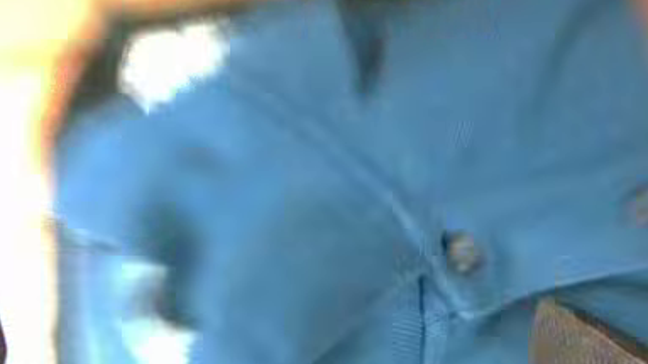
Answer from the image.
The blue buttoned shirt located at (422,161) is located 13 centimeters from the end effector's fingertips.
